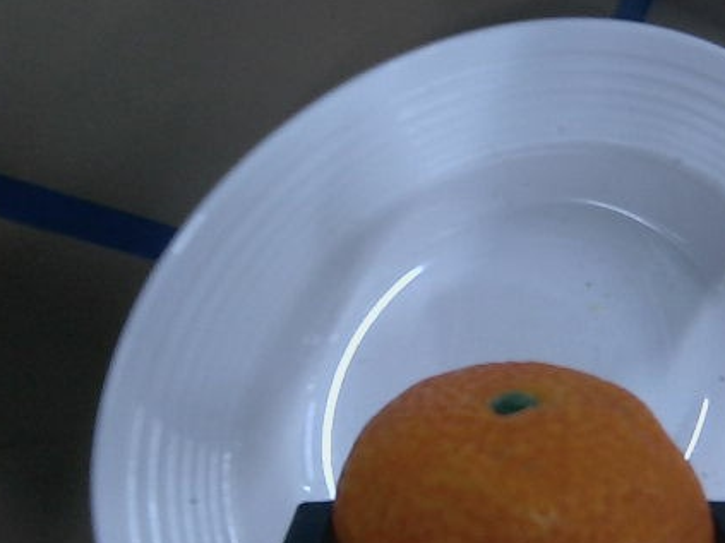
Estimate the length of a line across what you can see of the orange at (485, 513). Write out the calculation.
True size ≈ 6.2 cm
Edges: (335, 513), (708, 513)
Size in pixels = 708 - 335 = 373 px
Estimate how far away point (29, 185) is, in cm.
17.0
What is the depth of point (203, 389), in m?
0.171
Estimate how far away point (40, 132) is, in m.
0.168
